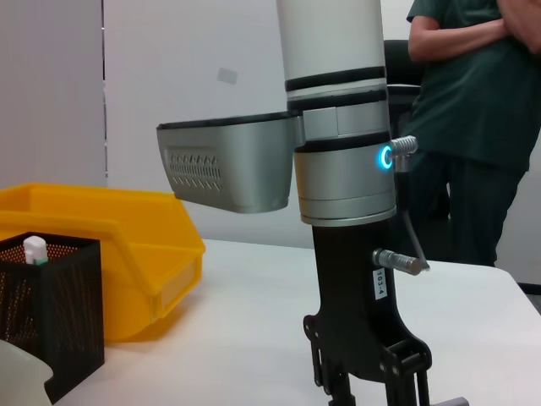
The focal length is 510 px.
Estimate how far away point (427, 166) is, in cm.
154.7
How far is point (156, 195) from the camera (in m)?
0.57
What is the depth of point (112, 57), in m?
0.81
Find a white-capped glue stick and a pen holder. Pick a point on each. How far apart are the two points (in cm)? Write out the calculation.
White-capped glue stick: pixel (35, 244), depth ≈ 36.0 cm
Pen holder: pixel (51, 308), depth ≈ 37.2 cm
Gap across the image ≈ 4.7 cm
Depth gap = 37.2 − 36.0 = 1.2 cm
Distance = √(gap across the image² + depth gap²) = √(4.7² + 1.2²) = 4.9 cm
